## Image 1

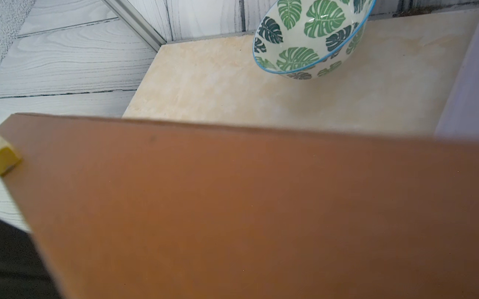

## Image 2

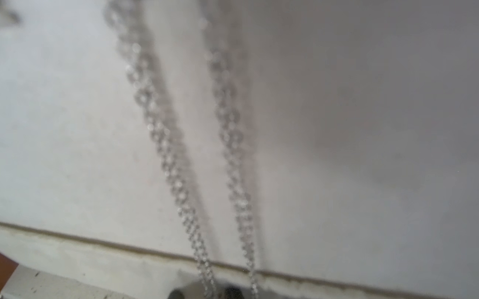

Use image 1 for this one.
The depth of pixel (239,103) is 35.8 centimetres.
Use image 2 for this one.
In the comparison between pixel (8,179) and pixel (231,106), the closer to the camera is pixel (231,106).
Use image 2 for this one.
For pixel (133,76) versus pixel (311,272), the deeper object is pixel (311,272).
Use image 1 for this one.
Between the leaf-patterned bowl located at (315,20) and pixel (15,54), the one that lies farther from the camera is pixel (15,54).
